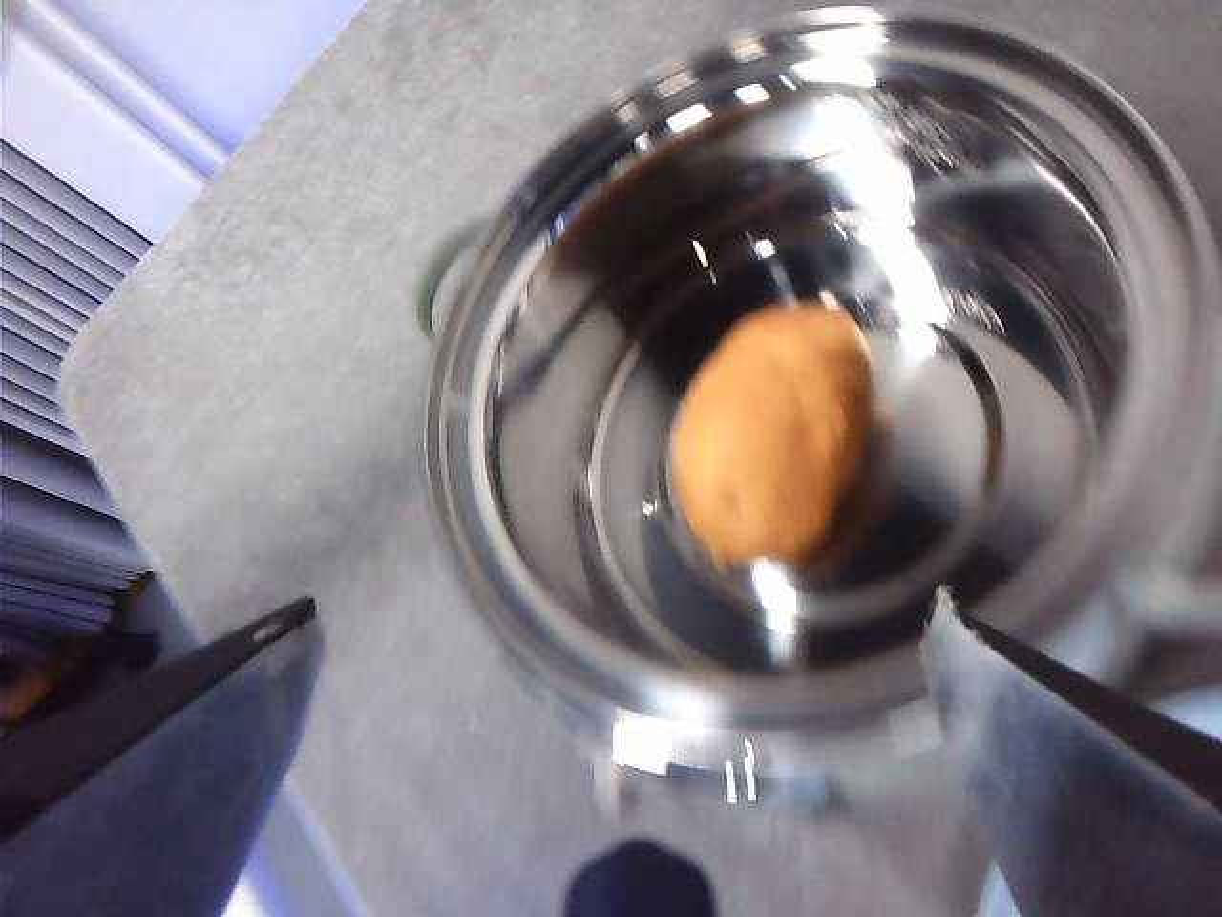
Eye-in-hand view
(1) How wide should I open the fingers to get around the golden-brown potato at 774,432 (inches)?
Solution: approx. 2.6 in
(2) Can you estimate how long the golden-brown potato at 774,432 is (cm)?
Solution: approx. 9.4 cm
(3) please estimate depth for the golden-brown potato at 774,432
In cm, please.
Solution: approx. 27.7 cm
